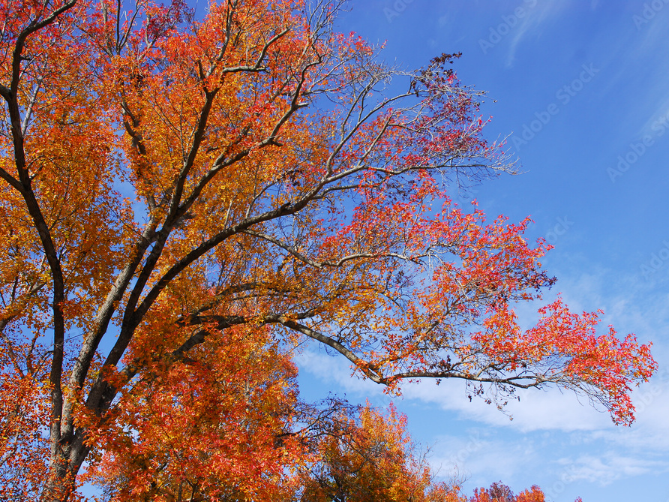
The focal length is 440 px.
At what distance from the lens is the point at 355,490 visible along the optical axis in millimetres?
18122

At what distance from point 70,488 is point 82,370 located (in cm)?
233

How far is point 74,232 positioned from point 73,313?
2552 mm

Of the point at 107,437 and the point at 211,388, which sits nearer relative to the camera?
the point at 107,437

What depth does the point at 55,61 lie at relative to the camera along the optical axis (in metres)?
11.1

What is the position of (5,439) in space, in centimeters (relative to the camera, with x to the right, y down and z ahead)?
(-692, 396, 961)

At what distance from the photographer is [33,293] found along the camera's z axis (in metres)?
11.7

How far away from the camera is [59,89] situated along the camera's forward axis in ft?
38.3

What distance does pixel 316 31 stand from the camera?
9479 mm

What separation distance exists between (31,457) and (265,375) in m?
8.11

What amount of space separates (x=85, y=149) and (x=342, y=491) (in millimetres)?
15014

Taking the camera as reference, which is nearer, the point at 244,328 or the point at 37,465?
the point at 37,465

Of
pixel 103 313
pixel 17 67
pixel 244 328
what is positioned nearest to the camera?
pixel 17 67

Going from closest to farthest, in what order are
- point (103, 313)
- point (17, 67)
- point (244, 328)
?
1. point (17, 67)
2. point (103, 313)
3. point (244, 328)

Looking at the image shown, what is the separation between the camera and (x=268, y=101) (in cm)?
1112

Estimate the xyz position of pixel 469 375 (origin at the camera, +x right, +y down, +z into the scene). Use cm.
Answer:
(289, 266, 940)

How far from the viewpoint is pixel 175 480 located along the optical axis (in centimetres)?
1224

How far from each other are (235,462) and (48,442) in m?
3.86

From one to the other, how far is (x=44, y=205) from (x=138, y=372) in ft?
16.0

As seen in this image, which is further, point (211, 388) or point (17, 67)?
point (211, 388)

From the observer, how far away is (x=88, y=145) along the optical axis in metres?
11.3

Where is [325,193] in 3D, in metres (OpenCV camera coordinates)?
(-0.21, -1.34, 10.35)

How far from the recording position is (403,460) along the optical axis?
2308cm
